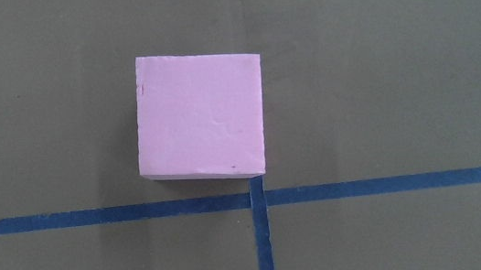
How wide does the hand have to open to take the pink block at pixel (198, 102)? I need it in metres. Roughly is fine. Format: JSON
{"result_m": 0.06}

